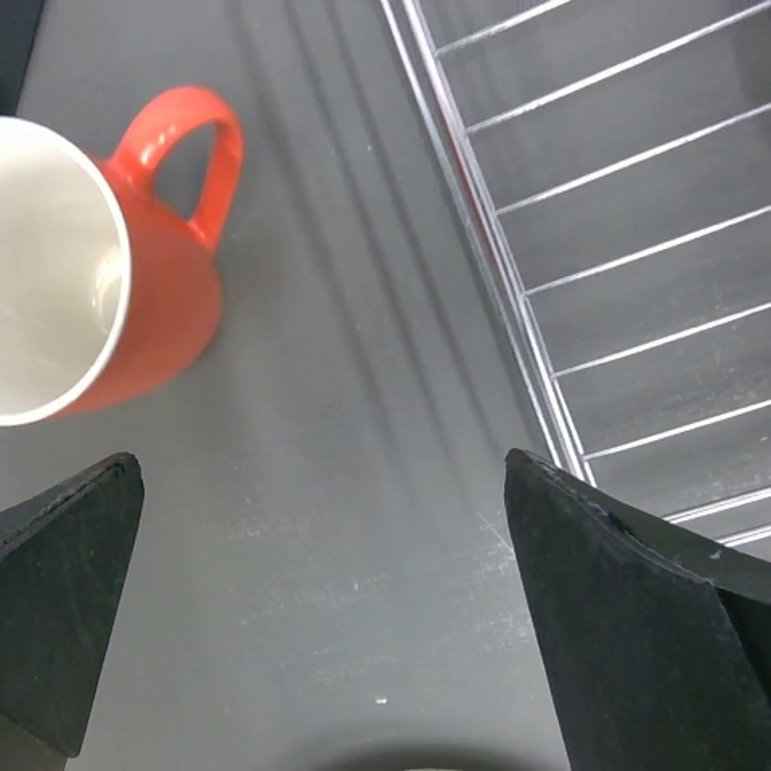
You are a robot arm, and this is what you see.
The orange mug, when compared with the dish rack at (627, 145) in the photo, sits on the left.
Sliding the dish rack at (627, 145) over to the orange mug would move it in the image in this vertical direction: down.
